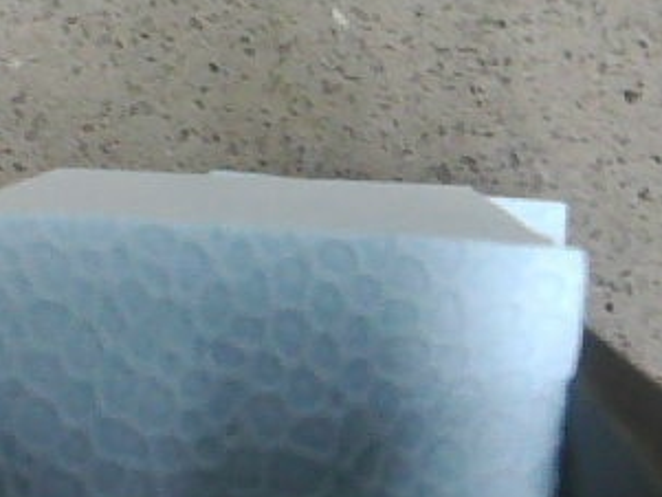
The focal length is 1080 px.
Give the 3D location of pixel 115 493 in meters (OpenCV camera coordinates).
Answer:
(-0.019, 0.021, 0.097)

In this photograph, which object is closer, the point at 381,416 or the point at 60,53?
the point at 381,416

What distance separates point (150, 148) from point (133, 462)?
0.531 feet

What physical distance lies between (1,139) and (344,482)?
0.186 metres

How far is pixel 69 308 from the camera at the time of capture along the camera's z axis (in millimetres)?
95

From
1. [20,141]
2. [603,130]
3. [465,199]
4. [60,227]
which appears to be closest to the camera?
[60,227]

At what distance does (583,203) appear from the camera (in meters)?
0.234

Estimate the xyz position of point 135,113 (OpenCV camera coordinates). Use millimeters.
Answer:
(-47, -32, 253)

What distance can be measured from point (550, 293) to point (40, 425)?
47mm

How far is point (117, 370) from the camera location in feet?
0.315

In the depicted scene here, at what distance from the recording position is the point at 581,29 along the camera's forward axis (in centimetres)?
23.8

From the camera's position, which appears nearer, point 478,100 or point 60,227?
point 60,227

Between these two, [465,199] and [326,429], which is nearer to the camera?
[326,429]

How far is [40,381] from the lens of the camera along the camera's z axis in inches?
3.78

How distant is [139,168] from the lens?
251 mm

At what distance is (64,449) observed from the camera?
97mm

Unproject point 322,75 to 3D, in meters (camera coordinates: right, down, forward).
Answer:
(-0.002, -0.040, 0.247)

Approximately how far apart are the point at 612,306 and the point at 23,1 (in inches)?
6.16

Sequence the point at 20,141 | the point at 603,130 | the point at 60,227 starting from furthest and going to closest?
the point at 20,141, the point at 603,130, the point at 60,227

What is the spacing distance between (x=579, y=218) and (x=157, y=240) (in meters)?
0.155

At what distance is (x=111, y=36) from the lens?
25.7 centimetres

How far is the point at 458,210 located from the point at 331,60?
0.131 meters

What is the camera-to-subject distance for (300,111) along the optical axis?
0.246 metres
